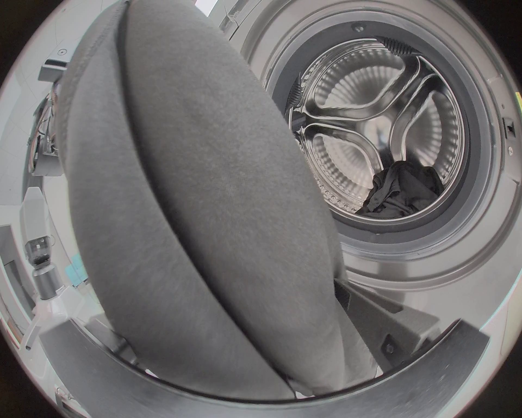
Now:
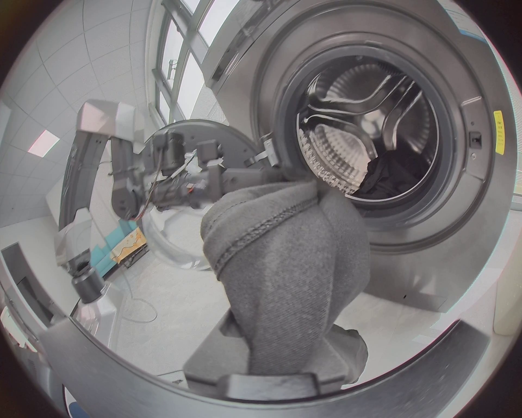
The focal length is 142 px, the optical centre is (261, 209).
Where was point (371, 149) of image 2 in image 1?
[376, 162]
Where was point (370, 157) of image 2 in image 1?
[376, 170]
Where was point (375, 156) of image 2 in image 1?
[381, 169]
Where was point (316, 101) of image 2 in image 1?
[315, 108]
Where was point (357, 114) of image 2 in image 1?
[360, 121]
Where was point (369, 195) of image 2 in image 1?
[377, 214]
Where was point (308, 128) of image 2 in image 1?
[306, 138]
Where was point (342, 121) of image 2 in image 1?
[343, 129]
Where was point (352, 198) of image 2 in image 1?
[355, 217]
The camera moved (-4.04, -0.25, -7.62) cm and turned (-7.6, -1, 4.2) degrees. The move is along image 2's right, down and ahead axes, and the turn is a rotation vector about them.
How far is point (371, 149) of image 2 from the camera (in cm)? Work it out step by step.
Match in image 1: (376, 162)
Lens distortion: too large to triangulate
Depth ≈ 36.4 cm
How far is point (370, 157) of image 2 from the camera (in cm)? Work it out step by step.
Match in image 1: (376, 170)
Lens distortion: too large to triangulate
Depth ≈ 38.1 cm
